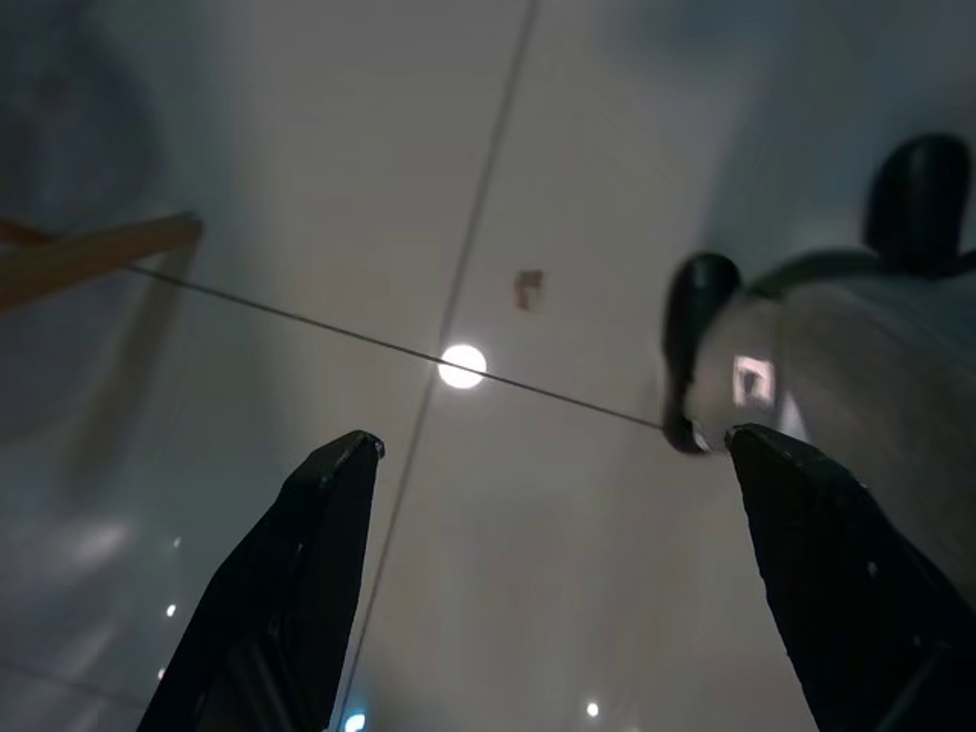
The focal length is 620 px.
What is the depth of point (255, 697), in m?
0.067
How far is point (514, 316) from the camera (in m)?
0.622
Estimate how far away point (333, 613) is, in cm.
8.5
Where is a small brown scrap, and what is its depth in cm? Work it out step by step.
Pixel: (529, 288)
Endpoints: (529, 270), (529, 310)
Span in the image = 310 - 270 = 40 px
Actual span ~ 3.9 cm
Distance from the camera = focal length * actual span / span in the image = 620 * 3.9 / 40 = 60.5 cm
